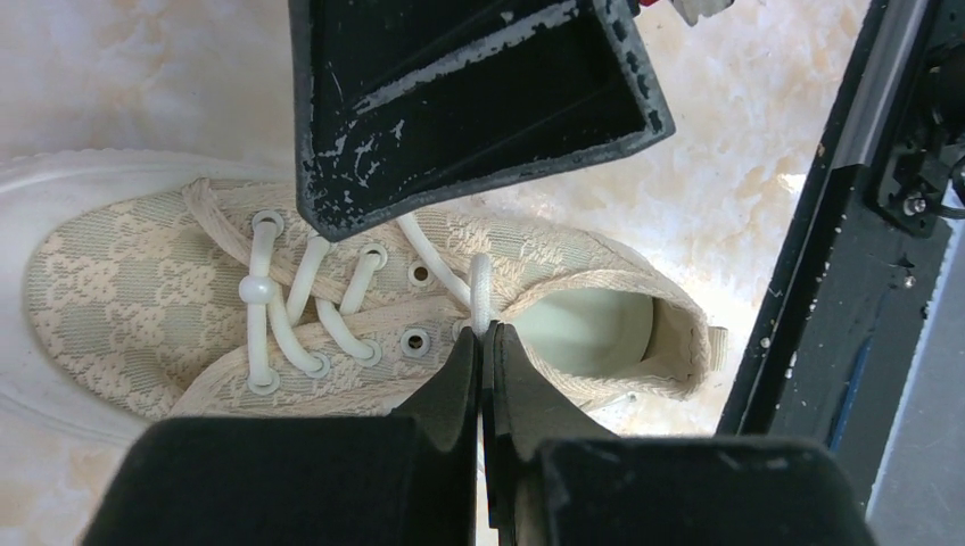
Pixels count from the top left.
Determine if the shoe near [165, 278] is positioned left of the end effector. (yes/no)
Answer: Yes.
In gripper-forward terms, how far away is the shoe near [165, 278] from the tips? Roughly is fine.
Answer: About 7 millimeters, forward only.
